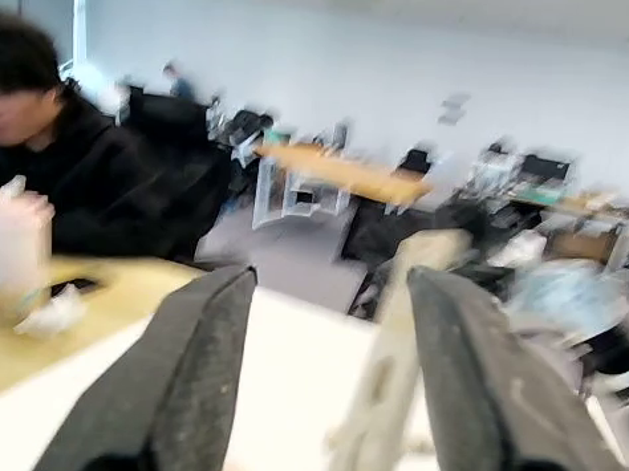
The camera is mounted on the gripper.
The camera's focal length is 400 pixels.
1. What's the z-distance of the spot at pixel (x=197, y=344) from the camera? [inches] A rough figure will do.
About 3 in.
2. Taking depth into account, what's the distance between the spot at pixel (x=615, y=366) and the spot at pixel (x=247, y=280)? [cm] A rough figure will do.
I get 37 cm.
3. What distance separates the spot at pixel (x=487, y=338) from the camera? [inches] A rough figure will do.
3 in.
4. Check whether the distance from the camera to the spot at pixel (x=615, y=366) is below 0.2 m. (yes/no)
no
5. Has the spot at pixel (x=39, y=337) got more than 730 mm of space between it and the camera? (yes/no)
no
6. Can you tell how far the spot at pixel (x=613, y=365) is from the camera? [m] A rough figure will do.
Roughly 0.33 m from the viewpoint.
